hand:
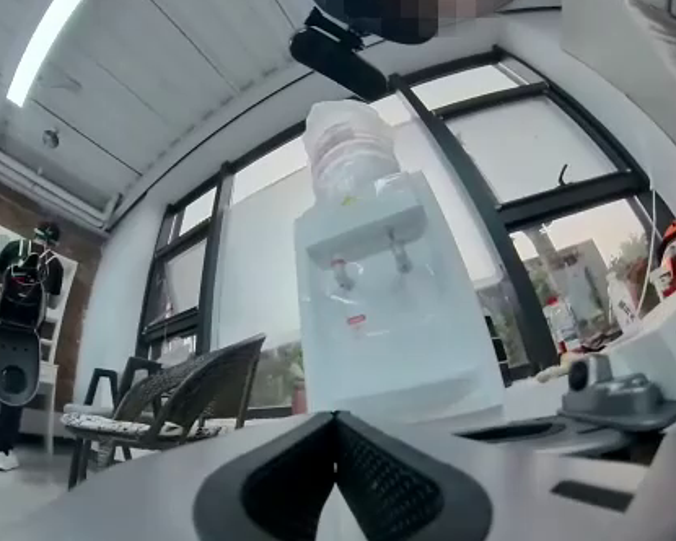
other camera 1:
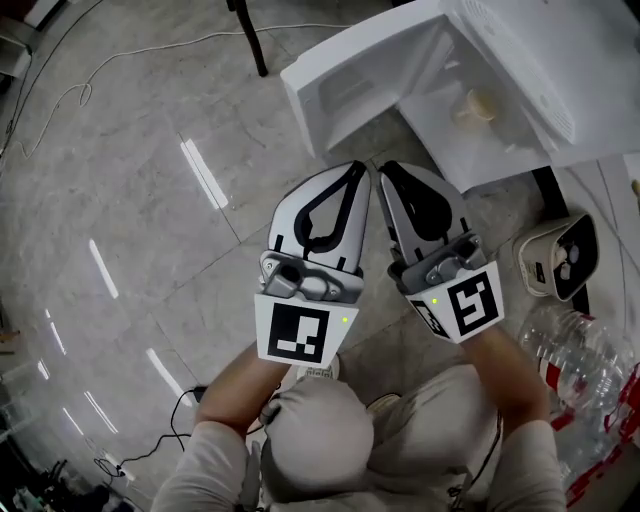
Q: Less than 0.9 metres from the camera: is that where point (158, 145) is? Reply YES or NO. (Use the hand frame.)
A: NO
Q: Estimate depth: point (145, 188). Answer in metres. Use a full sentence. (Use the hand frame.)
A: Point (145, 188) has a depth from the camera of 2.19 metres.
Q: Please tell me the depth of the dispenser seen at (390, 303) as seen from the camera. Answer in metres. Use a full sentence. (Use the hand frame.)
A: The estimated depth of the dispenser seen at (390, 303) from the camera is 0.41 metres.
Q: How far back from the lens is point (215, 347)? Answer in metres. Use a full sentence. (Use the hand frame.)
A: The z-distance from the camera to point (215, 347) is 1.36 metres.
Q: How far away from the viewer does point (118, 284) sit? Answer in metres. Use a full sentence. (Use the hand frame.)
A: The distance from the camera to point (118, 284) is 1.76 metres.
